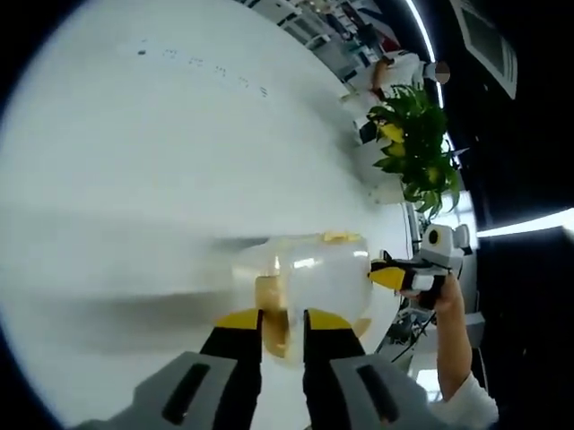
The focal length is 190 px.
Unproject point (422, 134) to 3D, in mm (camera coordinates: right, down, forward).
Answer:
(315, -200, 311)

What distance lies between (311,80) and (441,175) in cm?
46.1

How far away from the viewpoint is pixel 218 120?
19.5cm

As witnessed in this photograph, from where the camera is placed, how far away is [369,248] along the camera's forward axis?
18.42 inches

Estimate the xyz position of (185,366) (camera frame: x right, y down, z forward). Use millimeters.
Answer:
(-35, 51, 45)

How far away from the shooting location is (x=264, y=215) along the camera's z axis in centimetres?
22.3

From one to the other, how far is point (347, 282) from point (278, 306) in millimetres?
102

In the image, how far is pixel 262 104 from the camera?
26.1 centimetres

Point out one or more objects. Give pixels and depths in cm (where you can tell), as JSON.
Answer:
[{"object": "clear plastic food container", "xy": [318, 274]}, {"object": "white table", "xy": [134, 161], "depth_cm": 12.1}, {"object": "yellow latch", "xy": [273, 309], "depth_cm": 10.9}, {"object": "potted green plant", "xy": [413, 152], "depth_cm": 35.1}]

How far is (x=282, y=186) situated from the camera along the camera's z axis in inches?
10.09

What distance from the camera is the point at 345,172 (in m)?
0.45

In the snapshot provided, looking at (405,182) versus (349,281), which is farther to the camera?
(405,182)

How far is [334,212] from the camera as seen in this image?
353mm

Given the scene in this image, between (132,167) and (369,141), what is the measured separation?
655 millimetres

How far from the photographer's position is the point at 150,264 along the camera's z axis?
0.392 feet

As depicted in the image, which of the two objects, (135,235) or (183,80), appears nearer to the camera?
(135,235)

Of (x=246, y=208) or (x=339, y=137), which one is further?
(x=339, y=137)

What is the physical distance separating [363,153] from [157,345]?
600 millimetres
